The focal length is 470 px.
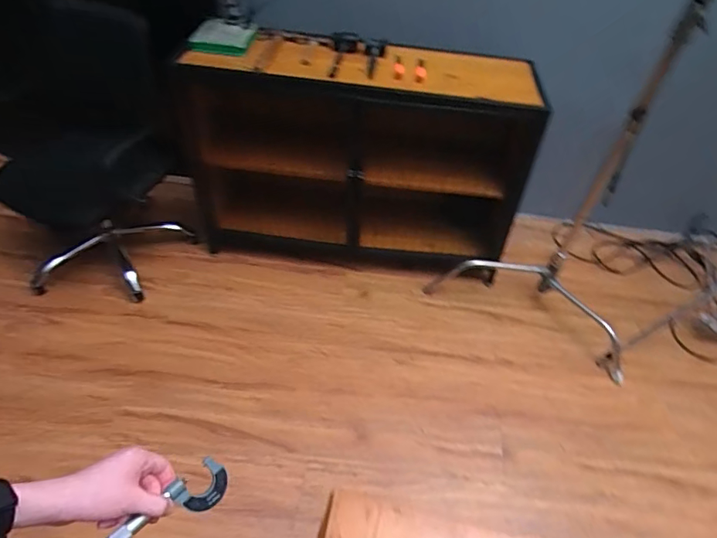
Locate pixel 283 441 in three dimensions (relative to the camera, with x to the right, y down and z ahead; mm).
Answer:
(-226, 532, 1478)

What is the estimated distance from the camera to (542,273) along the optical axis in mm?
1752

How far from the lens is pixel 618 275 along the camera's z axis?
1.972m

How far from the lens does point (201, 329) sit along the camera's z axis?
5.807 ft

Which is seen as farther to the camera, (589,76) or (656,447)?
(589,76)

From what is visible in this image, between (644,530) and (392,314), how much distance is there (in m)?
1.045

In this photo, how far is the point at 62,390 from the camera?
5.182 ft

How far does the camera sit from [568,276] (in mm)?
1914

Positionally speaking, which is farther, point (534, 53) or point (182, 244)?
point (182, 244)

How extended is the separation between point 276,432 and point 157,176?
94.2cm

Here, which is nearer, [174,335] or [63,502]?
[63,502]

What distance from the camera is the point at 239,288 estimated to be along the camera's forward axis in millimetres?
1926

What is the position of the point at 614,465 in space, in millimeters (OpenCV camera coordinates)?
(799, 613, 1411)

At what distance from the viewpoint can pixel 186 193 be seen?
8.135ft

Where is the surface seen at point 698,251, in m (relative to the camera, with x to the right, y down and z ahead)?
(1.532, -0.078, 2.007)

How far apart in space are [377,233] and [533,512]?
1.093 m

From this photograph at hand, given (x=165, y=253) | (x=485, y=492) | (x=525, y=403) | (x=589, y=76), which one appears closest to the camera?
(x=485, y=492)

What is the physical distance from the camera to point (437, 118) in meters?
1.509

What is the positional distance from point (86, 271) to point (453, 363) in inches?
57.51

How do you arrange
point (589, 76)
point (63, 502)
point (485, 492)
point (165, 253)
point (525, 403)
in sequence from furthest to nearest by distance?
point (165, 253)
point (589, 76)
point (525, 403)
point (485, 492)
point (63, 502)

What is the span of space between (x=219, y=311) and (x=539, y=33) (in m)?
1.518

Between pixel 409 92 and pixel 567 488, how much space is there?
4.262ft

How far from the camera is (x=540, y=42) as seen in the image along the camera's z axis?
158.8cm
